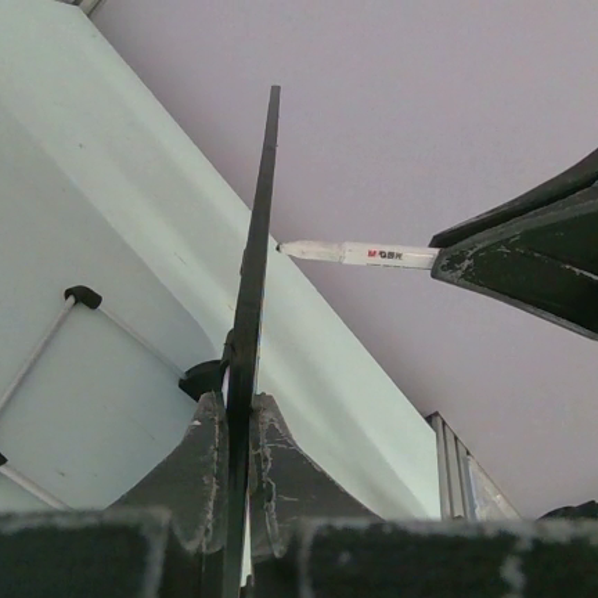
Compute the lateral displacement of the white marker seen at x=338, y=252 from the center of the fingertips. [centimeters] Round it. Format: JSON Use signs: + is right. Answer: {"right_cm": 4}
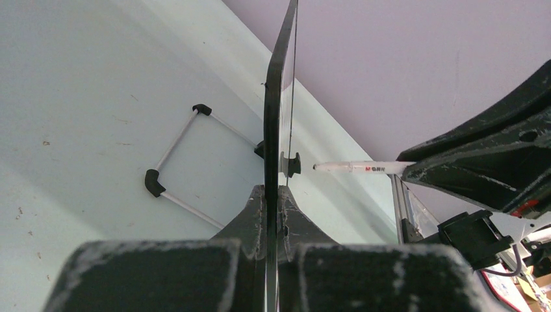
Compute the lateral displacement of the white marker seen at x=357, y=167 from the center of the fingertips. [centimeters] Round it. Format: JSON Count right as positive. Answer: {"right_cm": 7}
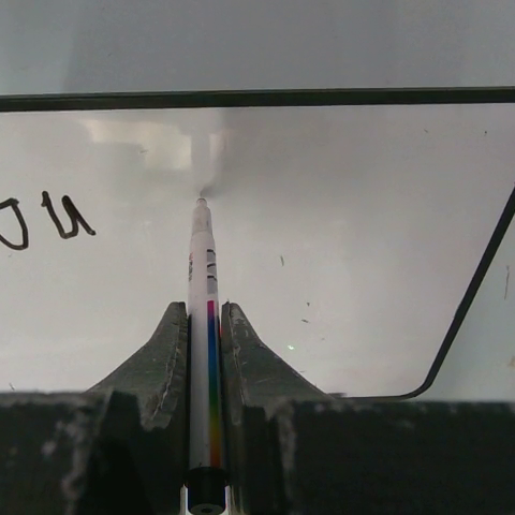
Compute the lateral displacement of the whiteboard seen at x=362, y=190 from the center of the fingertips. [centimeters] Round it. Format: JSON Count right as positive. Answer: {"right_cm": 7}
